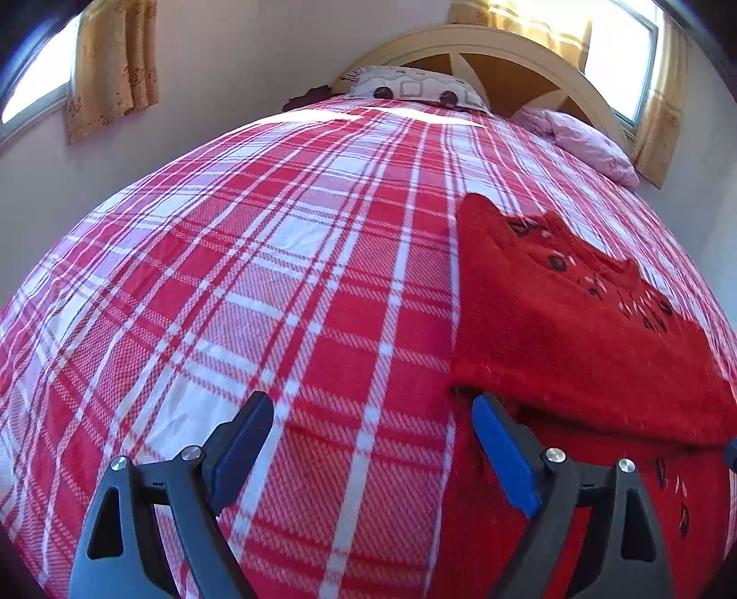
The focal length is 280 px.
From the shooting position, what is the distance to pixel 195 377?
12.4 cm

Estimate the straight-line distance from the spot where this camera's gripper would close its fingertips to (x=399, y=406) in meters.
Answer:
0.015

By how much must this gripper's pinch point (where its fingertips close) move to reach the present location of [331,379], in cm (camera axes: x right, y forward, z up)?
(-1.9, 0.6, 0.5)

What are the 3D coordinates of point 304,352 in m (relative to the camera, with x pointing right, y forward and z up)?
(-0.035, 0.144, -0.018)

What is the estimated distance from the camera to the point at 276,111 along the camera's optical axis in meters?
1.404

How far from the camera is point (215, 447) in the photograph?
2.74 inches

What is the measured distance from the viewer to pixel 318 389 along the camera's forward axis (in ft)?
0.433

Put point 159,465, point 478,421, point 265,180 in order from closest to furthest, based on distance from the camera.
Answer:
point 159,465
point 478,421
point 265,180

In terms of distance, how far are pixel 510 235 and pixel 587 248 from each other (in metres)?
0.149

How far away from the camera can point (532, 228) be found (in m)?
0.236

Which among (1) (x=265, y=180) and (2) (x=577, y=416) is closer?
(2) (x=577, y=416)

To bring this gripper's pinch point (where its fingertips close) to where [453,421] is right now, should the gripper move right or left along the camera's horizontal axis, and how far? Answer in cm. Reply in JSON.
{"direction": "right", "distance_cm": 4.0}

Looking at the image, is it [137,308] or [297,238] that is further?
[297,238]

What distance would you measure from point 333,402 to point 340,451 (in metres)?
0.025

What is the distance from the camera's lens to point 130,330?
0.434 ft

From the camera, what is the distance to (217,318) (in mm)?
150

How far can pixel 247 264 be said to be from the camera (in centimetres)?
18.3

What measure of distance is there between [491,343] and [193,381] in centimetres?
15.1

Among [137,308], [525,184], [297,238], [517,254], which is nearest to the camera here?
[137,308]

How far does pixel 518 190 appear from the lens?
319 mm

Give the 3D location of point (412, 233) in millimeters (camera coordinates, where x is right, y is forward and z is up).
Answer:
(34, 225, 70)

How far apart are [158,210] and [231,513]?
28.8 centimetres

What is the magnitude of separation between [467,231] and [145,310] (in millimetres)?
227

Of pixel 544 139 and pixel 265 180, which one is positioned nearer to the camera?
pixel 265 180

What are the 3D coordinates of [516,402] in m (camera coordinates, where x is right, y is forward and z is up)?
(0.065, 0.110, -0.038)

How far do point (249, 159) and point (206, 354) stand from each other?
0.965ft

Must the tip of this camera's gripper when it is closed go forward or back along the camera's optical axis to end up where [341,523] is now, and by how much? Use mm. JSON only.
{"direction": "back", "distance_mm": 38}
